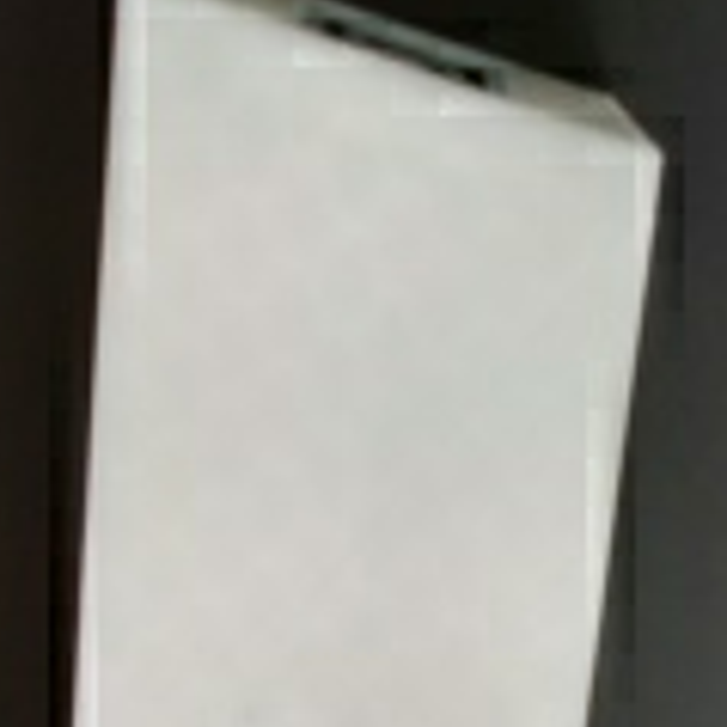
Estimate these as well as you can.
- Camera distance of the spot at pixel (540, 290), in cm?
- 10.6 cm
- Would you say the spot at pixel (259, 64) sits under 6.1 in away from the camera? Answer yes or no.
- yes
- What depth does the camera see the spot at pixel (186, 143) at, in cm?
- 10.6 cm
